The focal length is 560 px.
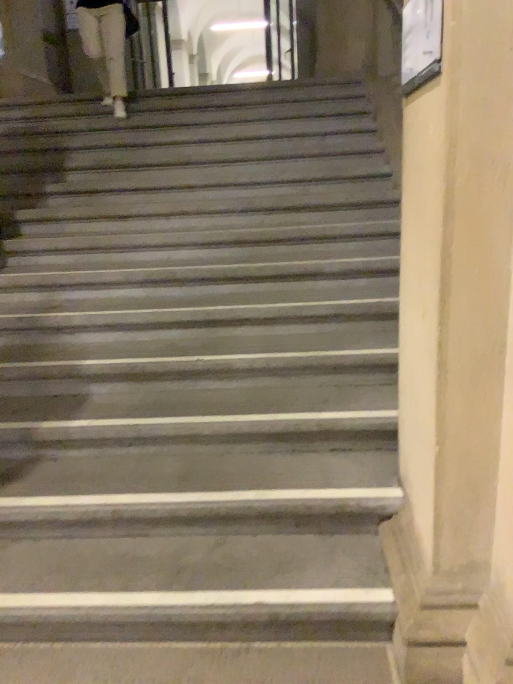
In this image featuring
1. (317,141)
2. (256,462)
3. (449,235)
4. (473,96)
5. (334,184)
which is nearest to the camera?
(473,96)

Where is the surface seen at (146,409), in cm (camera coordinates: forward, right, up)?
(241, -46, -32)

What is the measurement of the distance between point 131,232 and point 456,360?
2.49 meters

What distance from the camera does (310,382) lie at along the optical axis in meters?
2.47

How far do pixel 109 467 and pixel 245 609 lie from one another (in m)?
0.78

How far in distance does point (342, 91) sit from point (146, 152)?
1.79 m

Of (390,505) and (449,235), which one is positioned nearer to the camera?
(449,235)

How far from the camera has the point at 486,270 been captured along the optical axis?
1.26m

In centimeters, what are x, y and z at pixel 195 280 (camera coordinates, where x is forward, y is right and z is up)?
(305, -33, 29)

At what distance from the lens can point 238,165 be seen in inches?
160

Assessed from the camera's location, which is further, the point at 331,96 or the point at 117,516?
the point at 331,96

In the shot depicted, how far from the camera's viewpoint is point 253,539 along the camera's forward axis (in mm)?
1976

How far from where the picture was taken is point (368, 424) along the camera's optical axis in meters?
2.20

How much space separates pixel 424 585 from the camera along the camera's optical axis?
1.57m

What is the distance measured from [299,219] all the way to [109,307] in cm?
130

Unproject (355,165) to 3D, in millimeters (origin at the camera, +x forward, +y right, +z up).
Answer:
(3982, 705, 1190)

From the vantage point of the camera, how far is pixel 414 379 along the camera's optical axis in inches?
63.7

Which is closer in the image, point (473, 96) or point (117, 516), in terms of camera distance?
point (473, 96)

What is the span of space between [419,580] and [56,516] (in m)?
1.29

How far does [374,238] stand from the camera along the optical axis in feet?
10.7

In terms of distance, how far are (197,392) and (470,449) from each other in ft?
4.25

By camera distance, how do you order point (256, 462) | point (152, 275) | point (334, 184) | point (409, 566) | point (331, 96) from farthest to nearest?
1. point (331, 96)
2. point (334, 184)
3. point (152, 275)
4. point (256, 462)
5. point (409, 566)

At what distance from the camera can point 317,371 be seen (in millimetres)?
2506
